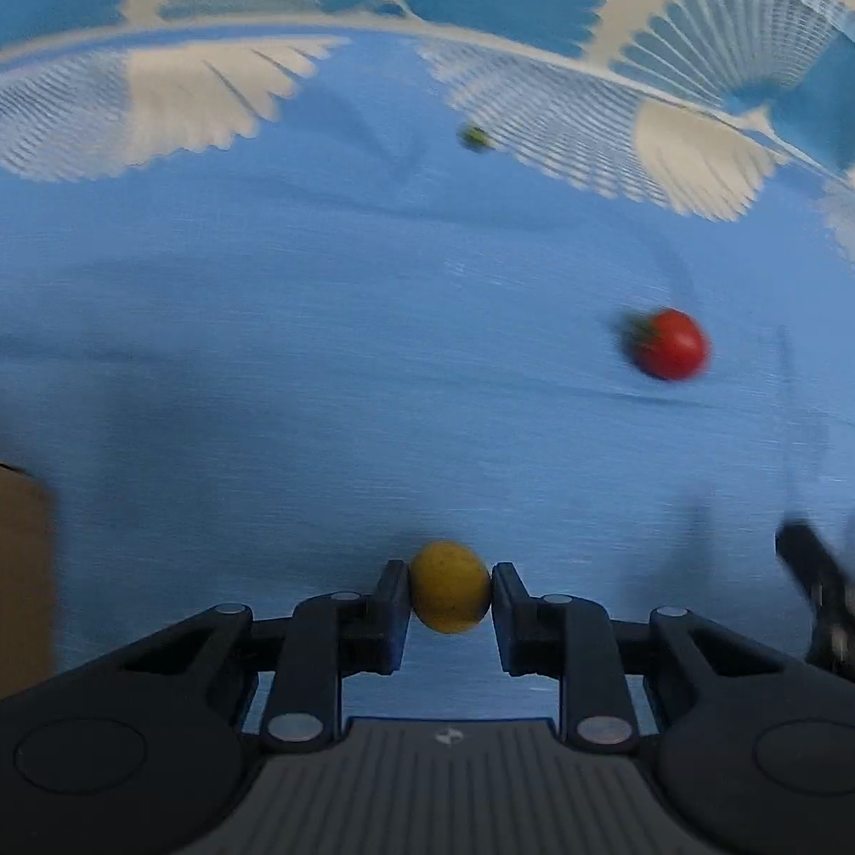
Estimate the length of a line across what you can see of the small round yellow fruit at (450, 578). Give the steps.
True span ≈ 2.6 cm
Edges: (448, 542), (453, 634)
Span in the image = √((453 - 448)² + (634 - 542)²) = 92 px
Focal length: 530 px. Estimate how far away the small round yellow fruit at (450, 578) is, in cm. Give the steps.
Distance from the camera = focal length × true span / span in the image = 530 × 2.6 / 92 = 15.0 cm
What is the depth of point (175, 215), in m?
0.199
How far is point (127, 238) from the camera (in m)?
0.192
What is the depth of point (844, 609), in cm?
14.1
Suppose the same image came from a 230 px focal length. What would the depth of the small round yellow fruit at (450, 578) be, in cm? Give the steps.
Distance from the camera = focal length × true span / span in the image = 230 × 2.6 / 92 = 6.5 cm
